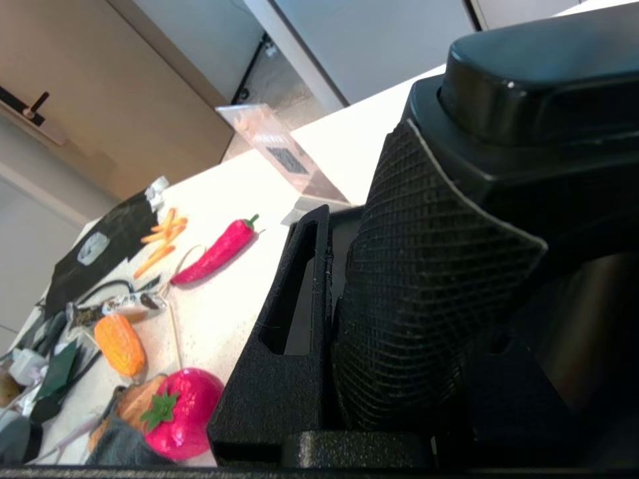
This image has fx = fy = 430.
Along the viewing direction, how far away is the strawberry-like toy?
about 0.38 metres
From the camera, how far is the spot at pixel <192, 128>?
about 2.88 metres
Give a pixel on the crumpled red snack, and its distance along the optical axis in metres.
not in view
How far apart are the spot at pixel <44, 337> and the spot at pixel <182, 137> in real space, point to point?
about 2.22 metres
